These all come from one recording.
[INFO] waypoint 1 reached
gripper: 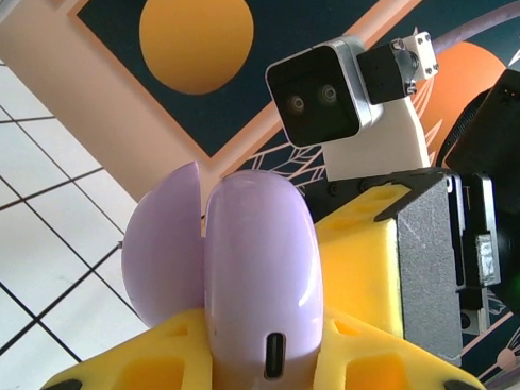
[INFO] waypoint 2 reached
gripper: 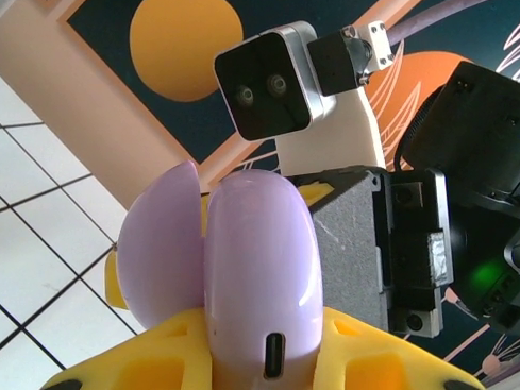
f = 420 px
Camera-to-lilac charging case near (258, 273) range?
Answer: 7.1 centimeters
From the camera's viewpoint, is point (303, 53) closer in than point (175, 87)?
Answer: Yep
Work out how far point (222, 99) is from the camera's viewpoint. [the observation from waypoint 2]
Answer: 65.7 centimeters
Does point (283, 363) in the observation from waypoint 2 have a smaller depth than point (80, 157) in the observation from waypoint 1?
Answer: Yep
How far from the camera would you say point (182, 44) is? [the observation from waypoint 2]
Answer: 64.2 centimeters
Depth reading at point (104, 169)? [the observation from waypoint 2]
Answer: 68.3 centimeters
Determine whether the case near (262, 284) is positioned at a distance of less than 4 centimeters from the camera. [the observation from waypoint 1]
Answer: Nope
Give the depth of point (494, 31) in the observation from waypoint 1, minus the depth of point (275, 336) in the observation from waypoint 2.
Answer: 53.4 centimeters
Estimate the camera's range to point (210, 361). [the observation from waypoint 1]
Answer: 7.0 centimeters
